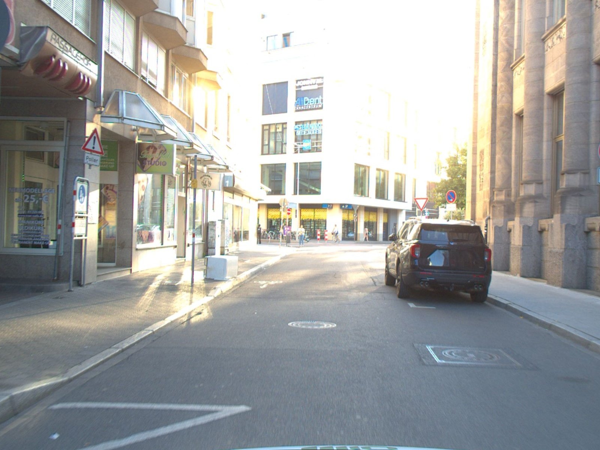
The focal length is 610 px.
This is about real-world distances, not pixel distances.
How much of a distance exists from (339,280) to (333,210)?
159ft

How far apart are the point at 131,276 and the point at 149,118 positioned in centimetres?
384

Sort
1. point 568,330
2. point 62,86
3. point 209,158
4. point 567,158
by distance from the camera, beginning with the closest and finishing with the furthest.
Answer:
point 568,330
point 62,86
point 567,158
point 209,158

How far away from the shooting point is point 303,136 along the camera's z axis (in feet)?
220

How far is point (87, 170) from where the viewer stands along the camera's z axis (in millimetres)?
13067

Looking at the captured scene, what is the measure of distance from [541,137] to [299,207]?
50565 mm

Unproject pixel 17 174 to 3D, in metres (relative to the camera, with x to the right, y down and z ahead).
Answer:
(-6.28, -1.06, 13.66)

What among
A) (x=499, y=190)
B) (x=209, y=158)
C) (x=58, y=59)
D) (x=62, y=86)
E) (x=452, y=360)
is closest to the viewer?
(x=452, y=360)

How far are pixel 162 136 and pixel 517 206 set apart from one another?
36.2ft

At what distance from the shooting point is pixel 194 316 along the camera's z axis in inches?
416

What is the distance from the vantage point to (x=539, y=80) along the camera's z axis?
60.7 feet

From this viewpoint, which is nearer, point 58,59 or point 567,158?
point 58,59

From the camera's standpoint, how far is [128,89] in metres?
15.6

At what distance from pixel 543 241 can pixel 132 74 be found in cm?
1274

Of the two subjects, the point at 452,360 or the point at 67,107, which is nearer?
the point at 452,360

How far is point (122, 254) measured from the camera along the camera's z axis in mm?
16482

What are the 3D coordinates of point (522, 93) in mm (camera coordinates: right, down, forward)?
(7740, -4353, 20855)

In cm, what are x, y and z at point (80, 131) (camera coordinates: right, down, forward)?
(-470, -191, 1309)

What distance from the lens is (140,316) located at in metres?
10.2

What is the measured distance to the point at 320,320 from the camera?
10084 mm

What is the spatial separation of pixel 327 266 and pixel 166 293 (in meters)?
10.6

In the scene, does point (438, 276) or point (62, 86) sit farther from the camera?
point (438, 276)

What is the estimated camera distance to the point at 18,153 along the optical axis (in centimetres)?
1377
